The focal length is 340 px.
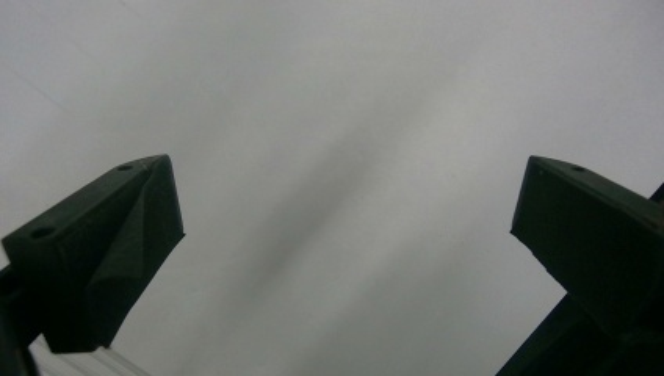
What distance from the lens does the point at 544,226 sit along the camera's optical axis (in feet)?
0.273

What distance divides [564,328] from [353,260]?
13.6 cm

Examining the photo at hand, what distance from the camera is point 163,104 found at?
0.172 metres

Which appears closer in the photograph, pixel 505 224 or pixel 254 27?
pixel 254 27

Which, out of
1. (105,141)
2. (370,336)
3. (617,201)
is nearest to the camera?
(617,201)

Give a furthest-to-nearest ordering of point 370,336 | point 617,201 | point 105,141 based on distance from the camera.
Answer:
point 370,336 → point 105,141 → point 617,201

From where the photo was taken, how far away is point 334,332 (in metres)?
0.190

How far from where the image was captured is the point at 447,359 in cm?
19.7

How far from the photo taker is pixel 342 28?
17.6 cm

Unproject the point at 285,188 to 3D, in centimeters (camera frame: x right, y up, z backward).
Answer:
(-2.4, -0.1, -18.1)

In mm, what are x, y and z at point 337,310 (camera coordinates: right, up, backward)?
(4, -69, -189)

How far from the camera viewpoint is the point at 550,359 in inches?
8.01

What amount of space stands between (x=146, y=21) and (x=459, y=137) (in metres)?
0.173

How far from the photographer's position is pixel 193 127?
0.572 ft

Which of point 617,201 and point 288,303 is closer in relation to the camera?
point 617,201

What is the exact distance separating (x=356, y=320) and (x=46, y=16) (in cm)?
22.2

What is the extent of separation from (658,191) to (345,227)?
18.6 centimetres

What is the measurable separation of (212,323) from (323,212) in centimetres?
8.6

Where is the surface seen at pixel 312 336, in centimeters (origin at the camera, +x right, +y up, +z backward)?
(-1.0, -8.3, -18.9)

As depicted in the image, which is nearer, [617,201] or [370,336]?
[617,201]

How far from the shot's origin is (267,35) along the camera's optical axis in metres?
0.173

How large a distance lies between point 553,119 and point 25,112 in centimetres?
27.8

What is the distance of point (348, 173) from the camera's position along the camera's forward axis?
183 millimetres
